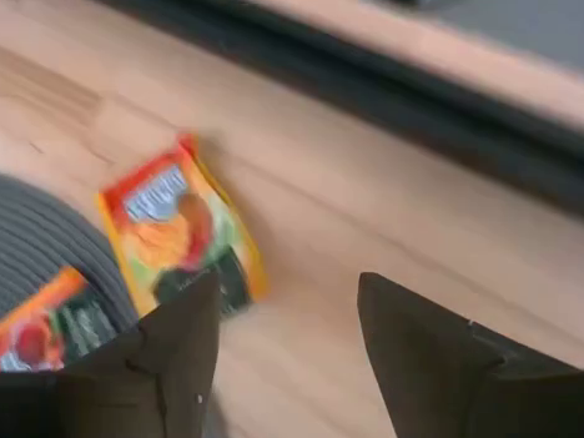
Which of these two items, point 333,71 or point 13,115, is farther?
point 13,115

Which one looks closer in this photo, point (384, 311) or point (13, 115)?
point (384, 311)

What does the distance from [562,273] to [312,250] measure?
0.265ft

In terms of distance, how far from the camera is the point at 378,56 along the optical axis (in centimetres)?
13.5

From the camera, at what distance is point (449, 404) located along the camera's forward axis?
0.227ft

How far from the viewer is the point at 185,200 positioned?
16.1 centimetres

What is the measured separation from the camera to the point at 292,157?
0.16 m

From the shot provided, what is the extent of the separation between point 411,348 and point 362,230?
74 millimetres

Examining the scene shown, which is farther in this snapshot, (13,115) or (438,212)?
(13,115)

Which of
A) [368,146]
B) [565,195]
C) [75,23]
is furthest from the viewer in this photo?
[75,23]

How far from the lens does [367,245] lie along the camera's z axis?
0.15 meters

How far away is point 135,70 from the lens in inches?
6.97

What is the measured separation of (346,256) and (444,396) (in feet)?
0.28

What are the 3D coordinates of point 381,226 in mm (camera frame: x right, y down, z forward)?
(32, 3, 150)

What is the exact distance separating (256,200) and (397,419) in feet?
0.32

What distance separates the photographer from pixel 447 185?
0.477 ft

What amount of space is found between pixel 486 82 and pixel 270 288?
0.331ft

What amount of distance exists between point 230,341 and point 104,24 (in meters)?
0.16

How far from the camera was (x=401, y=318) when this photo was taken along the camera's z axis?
0.276 ft

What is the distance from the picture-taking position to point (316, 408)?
15.3 centimetres

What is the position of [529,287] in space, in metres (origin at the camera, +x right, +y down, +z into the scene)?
(0.077, 0.022, 0.138)

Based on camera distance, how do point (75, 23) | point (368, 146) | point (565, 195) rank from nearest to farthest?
1. point (565, 195)
2. point (368, 146)
3. point (75, 23)

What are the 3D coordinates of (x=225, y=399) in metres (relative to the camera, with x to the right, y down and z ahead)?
(-0.027, 0.073, 0.161)
